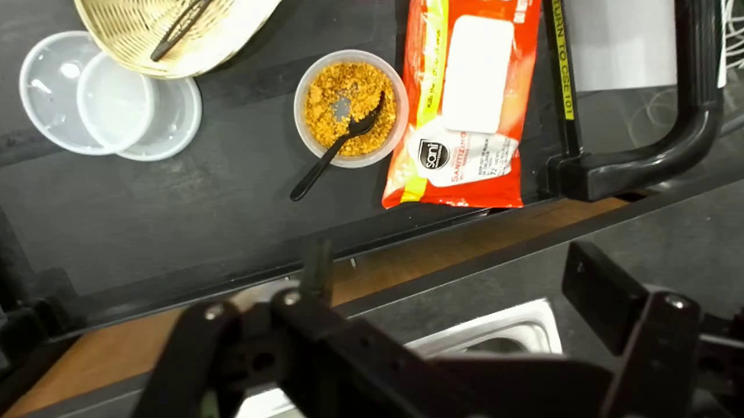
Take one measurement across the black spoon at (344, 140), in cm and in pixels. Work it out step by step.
Actual size ≈ 15.1 cm
Edges: (290, 195), (383, 102)
Apparent size = √((383 - 290)² + (195 - 102)²) = 132 px
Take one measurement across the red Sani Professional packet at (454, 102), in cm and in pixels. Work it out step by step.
Actual size ≈ 12.9 cm
Edges: (409, 98), (526, 109)
Apparent size = √((526 - 409)² + (109 - 98)²) = 118 px
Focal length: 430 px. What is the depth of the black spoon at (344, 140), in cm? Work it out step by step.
Distance from the camera = focal length × actual size / apparent size = 430 × 15.1 / 132 = 49.2 cm
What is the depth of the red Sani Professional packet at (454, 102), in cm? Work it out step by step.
Distance from the camera = focal length × actual size / apparent size = 430 × 12.9 / 118 = 47.0 cm
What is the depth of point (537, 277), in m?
0.399
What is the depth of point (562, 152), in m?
0.529
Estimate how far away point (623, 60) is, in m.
0.511
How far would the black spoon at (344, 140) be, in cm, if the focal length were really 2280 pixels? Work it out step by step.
Distance from the camera = focal length × actual size / apparent size = 2280 × 15.1 / 132 = 260.8 cm
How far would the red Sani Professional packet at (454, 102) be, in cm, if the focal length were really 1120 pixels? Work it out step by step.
Distance from the camera = focal length × actual size / apparent size = 1120 × 12.9 / 118 = 122.4 cm
